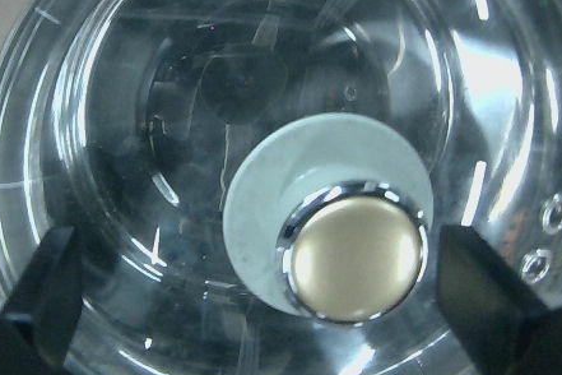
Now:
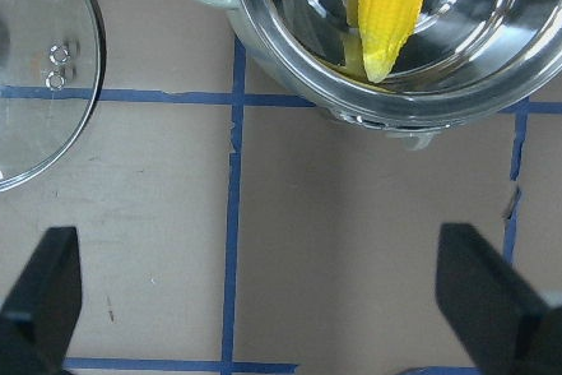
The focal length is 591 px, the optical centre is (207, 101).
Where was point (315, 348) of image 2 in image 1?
out of view
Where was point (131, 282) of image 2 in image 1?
out of view
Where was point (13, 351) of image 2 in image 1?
on the gripper
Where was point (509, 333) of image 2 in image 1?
on the gripper
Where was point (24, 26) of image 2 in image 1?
out of view
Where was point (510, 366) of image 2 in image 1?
on the gripper
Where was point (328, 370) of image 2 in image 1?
out of view
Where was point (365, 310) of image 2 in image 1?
out of view
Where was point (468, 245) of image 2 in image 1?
on the gripper
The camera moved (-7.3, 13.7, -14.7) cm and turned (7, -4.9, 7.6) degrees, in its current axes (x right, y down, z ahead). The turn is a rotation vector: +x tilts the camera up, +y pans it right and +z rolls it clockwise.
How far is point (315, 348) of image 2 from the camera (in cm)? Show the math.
Same point in image 1: out of view, so can't triangulate
Depth ≈ 49.9 cm
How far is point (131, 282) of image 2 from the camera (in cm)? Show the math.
Same point in image 1: out of view, so can't triangulate
Depth ≈ 49.5 cm
